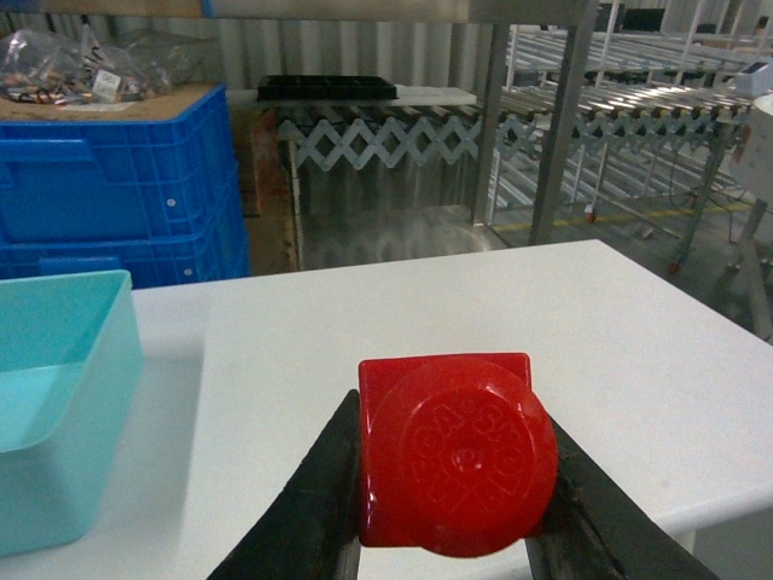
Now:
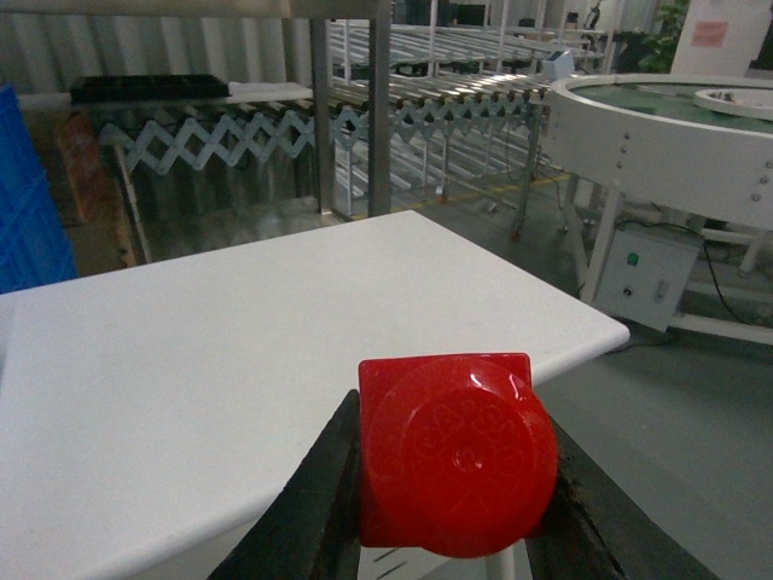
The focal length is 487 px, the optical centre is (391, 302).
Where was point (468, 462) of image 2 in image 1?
on the gripper
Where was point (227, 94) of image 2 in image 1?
[394, 97]
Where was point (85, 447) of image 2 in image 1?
[277, 467]
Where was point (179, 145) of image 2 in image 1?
[344, 144]
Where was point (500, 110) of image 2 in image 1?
[681, 128]
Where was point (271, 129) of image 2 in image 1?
[432, 134]
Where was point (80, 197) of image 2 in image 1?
[260, 190]
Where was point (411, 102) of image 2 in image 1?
[581, 114]
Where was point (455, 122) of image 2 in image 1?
[626, 139]
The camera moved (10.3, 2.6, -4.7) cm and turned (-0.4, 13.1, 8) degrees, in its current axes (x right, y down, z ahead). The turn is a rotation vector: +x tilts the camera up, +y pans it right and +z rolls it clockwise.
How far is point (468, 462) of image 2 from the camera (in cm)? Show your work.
Same point in image 1: it moves with the camera, so can't triangulate
Estimated depth ≈ 6.8 cm
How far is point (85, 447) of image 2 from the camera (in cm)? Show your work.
Same point in image 1: (277, 467)
Lens distortion: small
With the camera's turn undone = (277, 467) rotated by (0.4, -13.1, -8) degrees = (178, 500)
Disparity in x = 178 − 85 = 93 px
Pixels from centre = 178 − 391 = -213 px
Depth = (focal length × move right − pixels from centre × move ahead) ÷ disparity = (487 × 10.3 − (-213) × (-4.7)) ÷ 93 = (5016.1 − 1001.1) ÷ 93 = 4015 ÷ 93 = 43.2 cm
